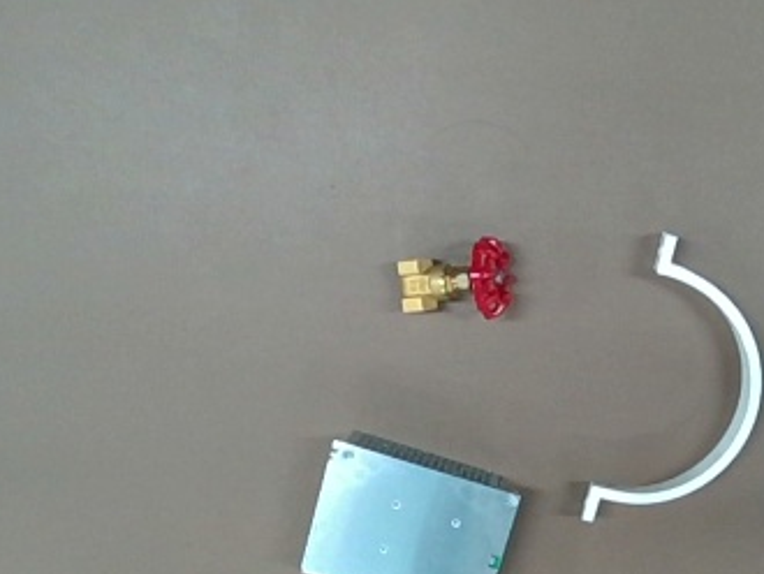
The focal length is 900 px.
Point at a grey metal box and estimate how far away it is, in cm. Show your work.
Location: (413, 526)
Opposite edges: (318, 498), (502, 553)
Apparent span = sqrt((502 - 318)^2 + (553 - 498)^2) = 192 px
Actual span: about 12.9 cm
Distance from the camera = focal length * actual span / apparent span = 900 * 12.9 / 192 = 60.5 cm
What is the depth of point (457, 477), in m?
0.594
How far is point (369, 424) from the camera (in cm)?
62.9
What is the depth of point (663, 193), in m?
0.586
